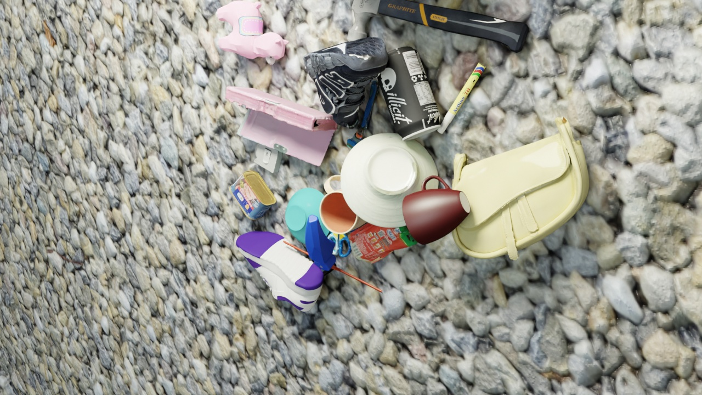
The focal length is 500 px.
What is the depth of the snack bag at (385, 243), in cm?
96.8
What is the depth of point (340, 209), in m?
0.92
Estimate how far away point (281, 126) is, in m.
0.98
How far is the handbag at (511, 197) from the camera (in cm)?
80.4
